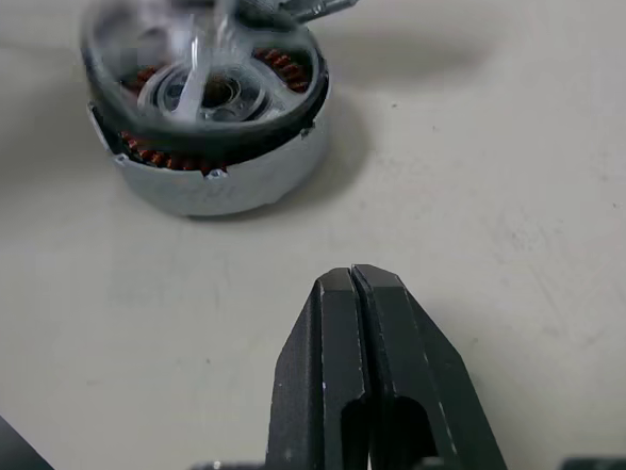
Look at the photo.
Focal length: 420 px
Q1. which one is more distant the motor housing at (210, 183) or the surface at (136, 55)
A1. The surface at (136, 55) is further.

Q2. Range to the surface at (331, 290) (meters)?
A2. Roughly 0.078 meters from the viewpoint.

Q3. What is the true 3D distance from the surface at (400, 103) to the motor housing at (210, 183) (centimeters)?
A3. The distance is about 10.4 centimeters.

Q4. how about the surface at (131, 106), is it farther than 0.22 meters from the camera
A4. nope

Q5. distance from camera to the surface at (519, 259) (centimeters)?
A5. I'd say 15.2 centimeters.

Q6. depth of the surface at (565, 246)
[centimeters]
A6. Roughly 15.6 centimeters from the viewpoint.

